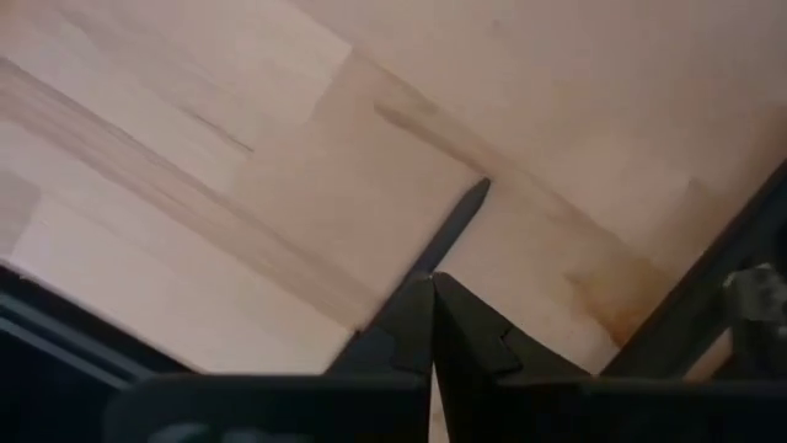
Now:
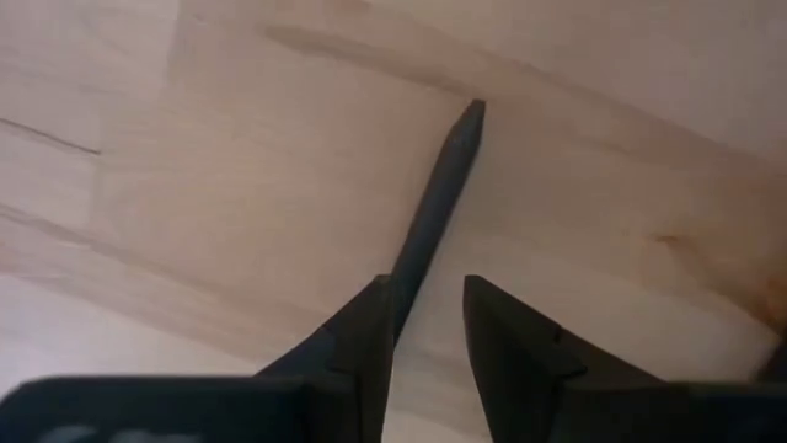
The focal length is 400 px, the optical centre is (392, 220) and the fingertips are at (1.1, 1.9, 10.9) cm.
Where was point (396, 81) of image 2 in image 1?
[443, 156]
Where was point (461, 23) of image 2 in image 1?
[488, 133]
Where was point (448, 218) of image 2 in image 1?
[451, 246]
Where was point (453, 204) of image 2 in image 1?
[456, 238]
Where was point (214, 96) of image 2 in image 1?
[335, 136]
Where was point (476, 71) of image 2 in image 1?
[490, 160]
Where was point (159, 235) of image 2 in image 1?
[275, 210]
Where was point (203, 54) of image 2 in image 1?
[336, 110]
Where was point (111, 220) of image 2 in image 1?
[246, 193]
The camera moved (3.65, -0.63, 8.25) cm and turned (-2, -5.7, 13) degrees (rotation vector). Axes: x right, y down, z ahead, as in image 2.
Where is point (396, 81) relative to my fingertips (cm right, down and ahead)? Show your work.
In image 1: (443, 156)
Lens distortion: small
Without the rotation = (443, 156) rotated by (2, 5.7, -13) degrees = (466, 126)
Parallax in x = 466 - 396 = 70 px
Pixels from centre = 466 - 392 = 74 px
Depth = (focal length * move right - pixels from centre * move ahead) / parallax = (400 * 3.65 - 74 * 8.25) / 70 = (1460 - 610.5) / 70 = 849.5 / 70 = 12.1 cm
Right of the camera = (x - centre x) * depth / focal length = (396 - 392) * 12.1 / 400 = 0.1 cm
Down from the camera = (y - centre y) * depth / focal length = (81 - 220) * 12.1 / 400 = -4.2 cm
From the fingertips = (right, down, depth) - fingertips = (0.1, -4.2, 12.1) - (1.1, 1.9, 10.9) = (-1.0, -6.1, 1.2) cm
Would the fingertips close on that exact spot? no
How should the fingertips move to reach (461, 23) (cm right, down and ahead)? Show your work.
In image 1: (488, 133)
Lens distortion: small
Without the rotation = (488, 133) rotated by (2, 5.7, -13) degrees = (507, 91)
Parallax in y = 91 - 23 = 68 px
Pixels from centre = 91 - 220 = -129 px
Depth = (focal length * move down - pixels from centre * move ahead) / parallax = (400 * (-0.63) - (-129) * 8.25) / 68 = (-252 - (-1064.25)) / 68 = 812.25 / 68 = 11.9 cm
Right of the camera = (x - centre x) * depth / focal length = (461 - 392) * 11.9 / 400 = 2.1 cm
Down from the camera = (y - centre y) * depth / focal length = (23 - 220) * 11.9 / 400 = -5.9 cm
From the fingertips = (right, down, depth) - fingertips = (2.1, -5.9, 11.9) - (1.1, 1.9, 10.9) = (1.0, -7.8, 1.0) cm
Would the fingertips close on that exact spot? no
